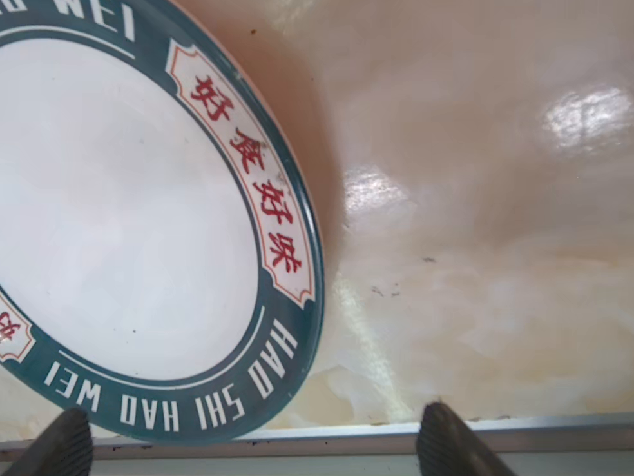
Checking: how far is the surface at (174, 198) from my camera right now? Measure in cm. approximately 14.1 cm
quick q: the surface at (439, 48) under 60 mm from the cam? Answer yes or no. no
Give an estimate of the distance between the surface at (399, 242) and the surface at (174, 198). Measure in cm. approximately 7.4 cm
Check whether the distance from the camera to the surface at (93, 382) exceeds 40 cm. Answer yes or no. no
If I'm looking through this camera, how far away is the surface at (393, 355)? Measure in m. approximately 0.158 m
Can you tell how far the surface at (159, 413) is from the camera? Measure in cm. approximately 18.4 cm
